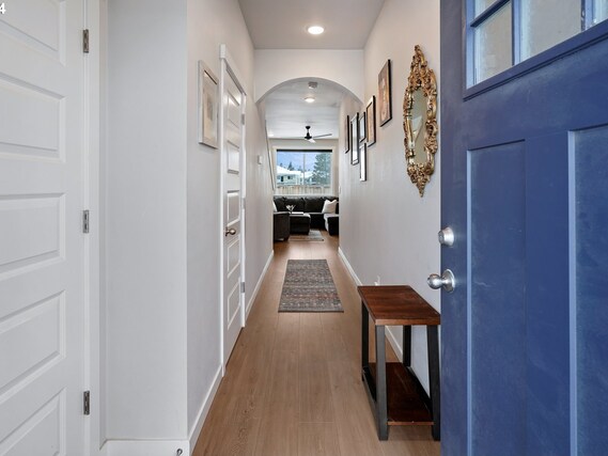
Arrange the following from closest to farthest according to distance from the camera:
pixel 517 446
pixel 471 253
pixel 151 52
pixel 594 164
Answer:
pixel 594 164 → pixel 517 446 → pixel 471 253 → pixel 151 52

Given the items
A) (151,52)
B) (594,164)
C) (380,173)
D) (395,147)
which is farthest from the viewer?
(380,173)

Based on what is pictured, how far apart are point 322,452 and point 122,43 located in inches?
75.2

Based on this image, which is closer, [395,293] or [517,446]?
[517,446]

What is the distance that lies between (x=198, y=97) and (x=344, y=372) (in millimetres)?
1802

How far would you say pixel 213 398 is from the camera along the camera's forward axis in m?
2.06

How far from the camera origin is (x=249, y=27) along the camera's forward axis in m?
3.43

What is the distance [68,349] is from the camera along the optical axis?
1315mm

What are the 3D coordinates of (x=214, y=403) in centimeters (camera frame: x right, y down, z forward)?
(-48, 93, 204)

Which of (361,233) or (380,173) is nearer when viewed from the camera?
(380,173)

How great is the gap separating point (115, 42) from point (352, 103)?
4106 mm

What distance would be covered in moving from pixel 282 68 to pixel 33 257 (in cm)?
343

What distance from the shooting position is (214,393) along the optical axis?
6.85ft

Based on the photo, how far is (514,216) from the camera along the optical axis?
0.74 meters

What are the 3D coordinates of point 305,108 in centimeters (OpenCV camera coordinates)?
(2, -239, 766)

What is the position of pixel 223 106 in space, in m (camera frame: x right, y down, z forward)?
(-0.49, -0.74, 2.34)

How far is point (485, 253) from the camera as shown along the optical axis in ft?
2.77

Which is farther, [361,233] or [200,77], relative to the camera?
[361,233]

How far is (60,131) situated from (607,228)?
4.69ft

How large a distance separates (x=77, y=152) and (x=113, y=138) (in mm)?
260

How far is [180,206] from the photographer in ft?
5.18

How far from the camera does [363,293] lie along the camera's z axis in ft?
7.12

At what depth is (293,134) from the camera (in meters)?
10.8
